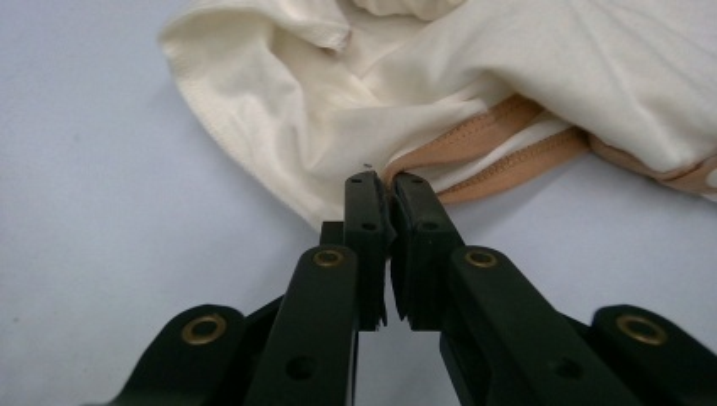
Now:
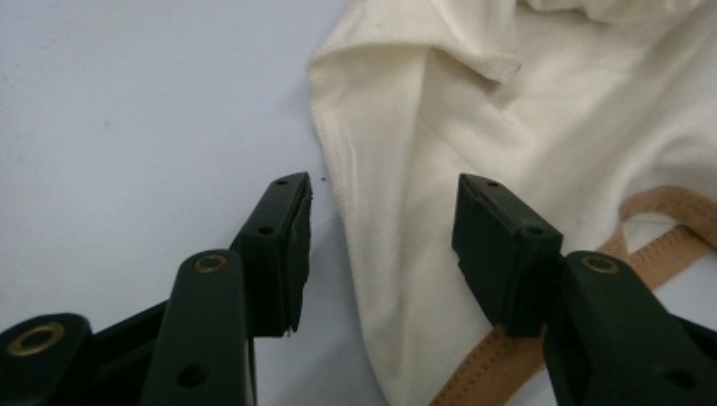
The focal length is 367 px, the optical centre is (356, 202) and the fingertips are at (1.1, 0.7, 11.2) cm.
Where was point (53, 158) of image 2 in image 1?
[26, 172]
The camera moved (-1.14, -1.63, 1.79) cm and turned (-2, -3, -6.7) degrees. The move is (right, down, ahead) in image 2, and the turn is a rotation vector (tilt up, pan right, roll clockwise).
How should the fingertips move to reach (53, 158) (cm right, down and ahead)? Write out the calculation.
Same point in image 1: (26, 172)
Lens distortion: small
Without the rotation = (26, 172) rotated by (2, 3, 6.7) degrees = (64, 125)
Parallax in y = 125 - 158 = -33 px
Pixels from centre = 125 - 202 = -77 px
Depth = (focal length * move down - pixels from centre * move ahead) / parallax = (367 * (-1.63) - (-77) * 1.79) / (-33) = (-598.21 - (-137.83)) / (-33) = -460.38 / (-33) = 14.0 cm
Right of the camera = (x - centre x) * depth / focal length = (53 - 356) * 14.0 / 367 = -11.6 cm
Down from the camera = (y - centre y) * depth / focal length = (158 - 202) * 14.0 / 367 = -1.7 cm
From the fingertips = (right, down, depth) - fingertips = (-11.6, -1.7, 14.0) - (1.1, 0.7, 11.2) = (-12.7, -2.4, 2.8) cm
Between the fingers? no
